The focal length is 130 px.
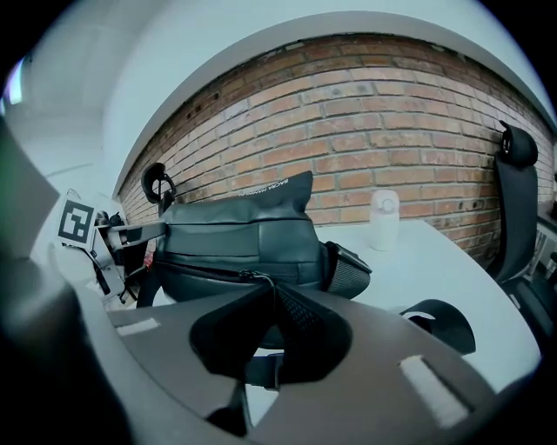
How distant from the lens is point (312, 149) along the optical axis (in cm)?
36.9

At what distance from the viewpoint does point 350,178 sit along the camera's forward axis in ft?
1.19

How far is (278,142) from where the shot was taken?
1.294 feet

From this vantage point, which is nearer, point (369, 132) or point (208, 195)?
point (369, 132)

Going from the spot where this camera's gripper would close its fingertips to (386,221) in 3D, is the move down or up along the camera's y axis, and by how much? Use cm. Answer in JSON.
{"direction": "up", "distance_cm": 5.6}

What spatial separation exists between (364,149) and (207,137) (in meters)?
0.60

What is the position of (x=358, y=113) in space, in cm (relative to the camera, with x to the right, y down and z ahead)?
(23.1, -32.0, 28.1)

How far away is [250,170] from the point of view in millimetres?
466

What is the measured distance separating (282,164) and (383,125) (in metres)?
0.34

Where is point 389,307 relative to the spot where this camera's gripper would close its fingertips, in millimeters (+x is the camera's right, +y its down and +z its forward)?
(188, 86, 47)

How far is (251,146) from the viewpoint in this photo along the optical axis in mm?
428

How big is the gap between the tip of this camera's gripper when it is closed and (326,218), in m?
0.38

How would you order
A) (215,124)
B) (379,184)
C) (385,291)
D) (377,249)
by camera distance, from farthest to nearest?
1. (215,124)
2. (379,184)
3. (377,249)
4. (385,291)

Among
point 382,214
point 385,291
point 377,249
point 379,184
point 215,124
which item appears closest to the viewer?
point 385,291

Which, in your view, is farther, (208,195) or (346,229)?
(208,195)

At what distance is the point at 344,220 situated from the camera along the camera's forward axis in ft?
1.37

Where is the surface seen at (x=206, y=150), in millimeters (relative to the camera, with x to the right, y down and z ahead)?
(-318, -319, 493)

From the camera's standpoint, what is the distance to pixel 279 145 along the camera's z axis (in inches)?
15.64

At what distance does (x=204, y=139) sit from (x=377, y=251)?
74.0 cm

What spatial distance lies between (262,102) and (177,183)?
0.63m

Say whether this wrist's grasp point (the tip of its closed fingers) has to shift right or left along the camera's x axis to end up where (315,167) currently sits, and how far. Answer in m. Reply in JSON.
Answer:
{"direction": "right", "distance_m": 0.123}

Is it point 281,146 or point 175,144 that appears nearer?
point 281,146

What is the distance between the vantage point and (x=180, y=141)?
1.706ft

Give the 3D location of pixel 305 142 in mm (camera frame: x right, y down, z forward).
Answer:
(85, -250, 368)

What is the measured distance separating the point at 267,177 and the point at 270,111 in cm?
23.1

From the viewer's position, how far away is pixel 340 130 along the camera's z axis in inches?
12.60

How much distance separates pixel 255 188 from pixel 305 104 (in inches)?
13.16
